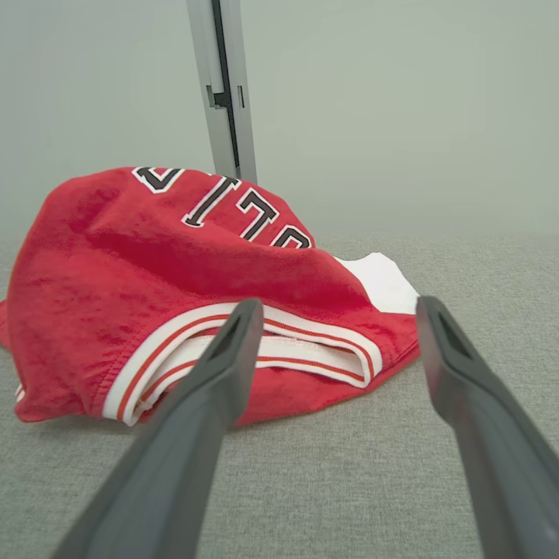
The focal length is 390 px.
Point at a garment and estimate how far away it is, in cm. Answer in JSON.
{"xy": [157, 243], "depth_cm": 21.5}
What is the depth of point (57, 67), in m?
0.651
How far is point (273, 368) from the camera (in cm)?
22.8
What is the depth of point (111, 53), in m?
0.637
